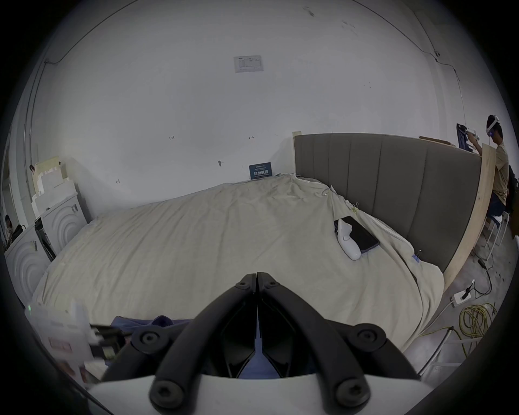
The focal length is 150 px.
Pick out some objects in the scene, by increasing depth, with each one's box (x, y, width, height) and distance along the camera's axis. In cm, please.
black tablet: [342, 216, 38, 37]; 37.4 cm
beige bed sheet: [35, 175, 409, 175]; 44.1 cm
dark blue sign: [249, 162, 23, 17]; 121.9 cm

